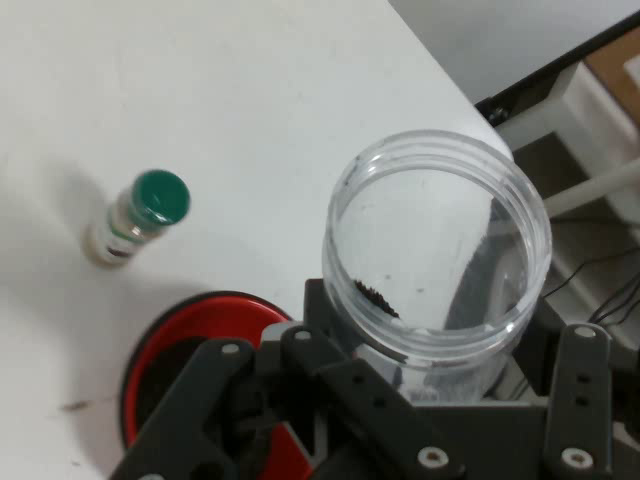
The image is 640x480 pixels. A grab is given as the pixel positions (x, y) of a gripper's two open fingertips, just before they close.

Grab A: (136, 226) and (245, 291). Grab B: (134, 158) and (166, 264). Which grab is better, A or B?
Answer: B

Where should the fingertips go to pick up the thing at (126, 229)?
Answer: [[111, 178], [179, 244]]

